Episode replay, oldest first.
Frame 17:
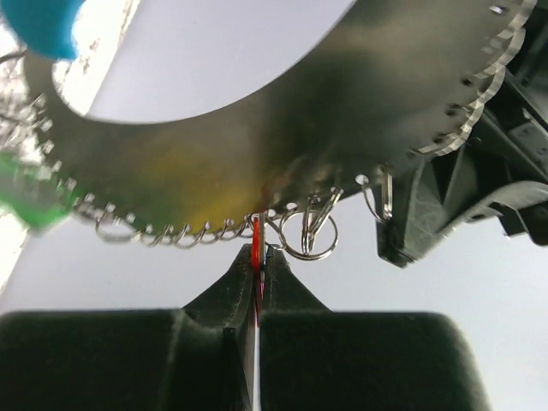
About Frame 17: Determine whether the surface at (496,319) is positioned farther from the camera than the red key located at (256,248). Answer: yes
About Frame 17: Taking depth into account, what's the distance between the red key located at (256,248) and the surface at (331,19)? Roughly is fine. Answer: about 34in
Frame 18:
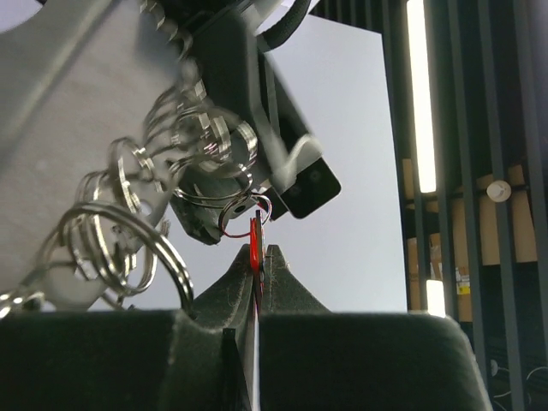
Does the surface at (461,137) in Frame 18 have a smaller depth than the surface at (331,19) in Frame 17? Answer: no
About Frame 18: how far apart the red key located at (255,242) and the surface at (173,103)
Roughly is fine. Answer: about 3in
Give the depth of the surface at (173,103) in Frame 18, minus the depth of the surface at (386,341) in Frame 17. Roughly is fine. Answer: 4in
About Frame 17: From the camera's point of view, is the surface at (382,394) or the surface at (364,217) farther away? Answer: the surface at (364,217)
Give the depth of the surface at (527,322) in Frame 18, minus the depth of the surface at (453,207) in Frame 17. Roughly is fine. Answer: 56in
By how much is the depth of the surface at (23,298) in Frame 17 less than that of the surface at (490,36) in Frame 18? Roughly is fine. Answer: 43in
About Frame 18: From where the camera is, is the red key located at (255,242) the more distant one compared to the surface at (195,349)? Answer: yes
